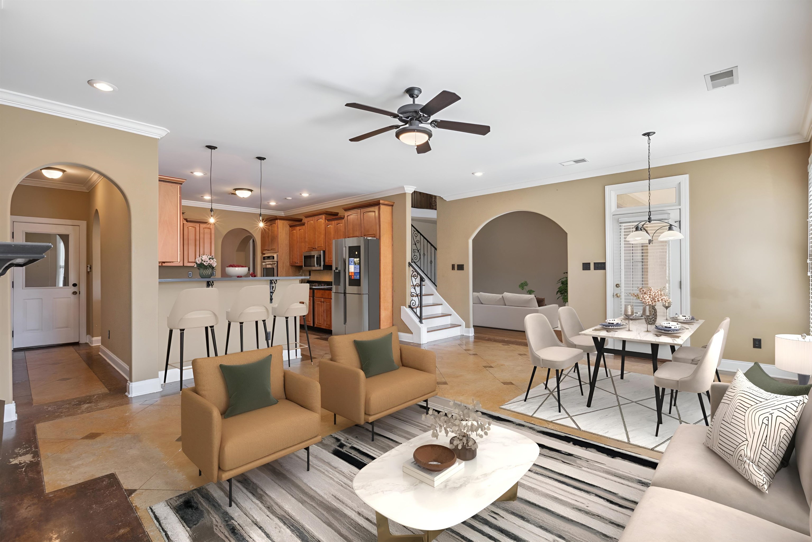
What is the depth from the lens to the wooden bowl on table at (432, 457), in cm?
201.0
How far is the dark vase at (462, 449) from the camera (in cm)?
211.7
